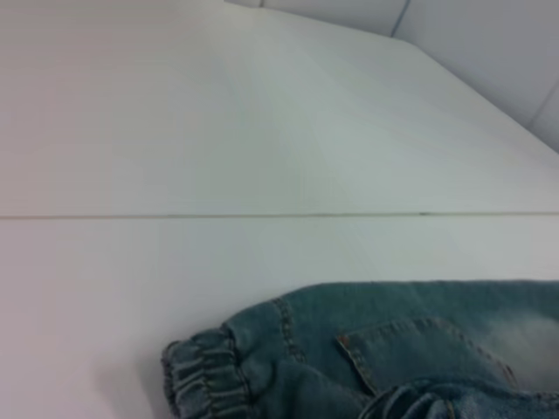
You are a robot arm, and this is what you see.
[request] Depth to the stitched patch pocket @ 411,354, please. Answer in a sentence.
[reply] The distance between the lens and the stitched patch pocket @ 411,354 is 37.8 centimeters.
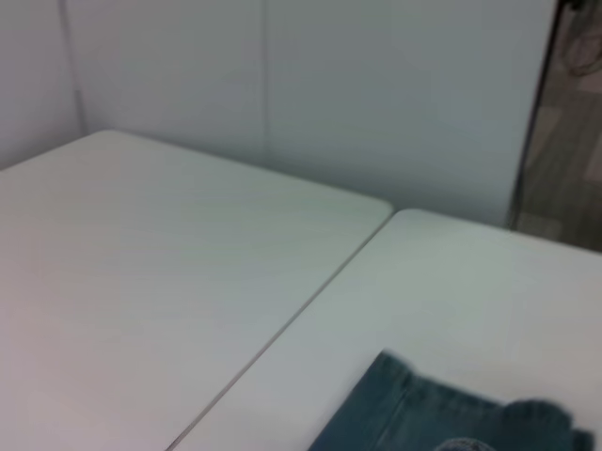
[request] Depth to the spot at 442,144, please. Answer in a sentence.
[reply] The distance between the lens and the spot at 442,144 is 79.9 centimeters.
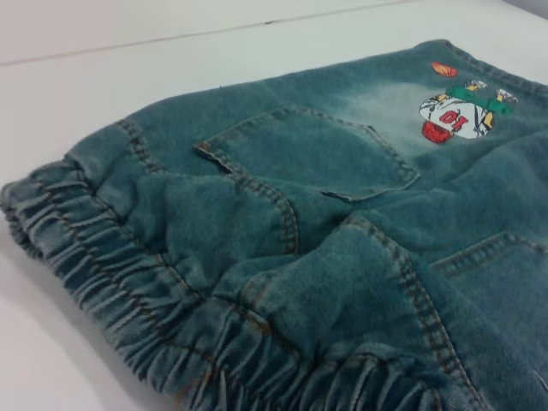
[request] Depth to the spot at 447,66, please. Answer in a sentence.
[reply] The distance between the lens and the spot at 447,66 is 54.2 centimeters.
